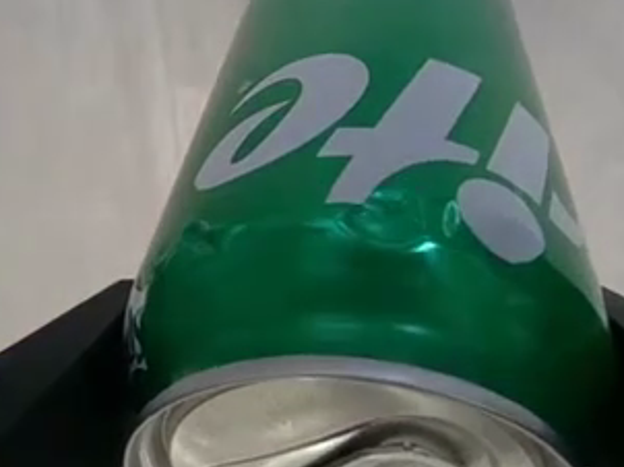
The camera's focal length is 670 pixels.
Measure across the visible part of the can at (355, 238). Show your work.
Real size: about 5.2 cm
Edges: (157, 236), (584, 242)
Size in the image = sqrt((584 - 157)^2 + (242 - 236)^2) = 427 px
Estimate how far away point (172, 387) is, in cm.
7.3
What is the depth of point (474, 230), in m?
0.071
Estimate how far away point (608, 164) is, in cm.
19.3
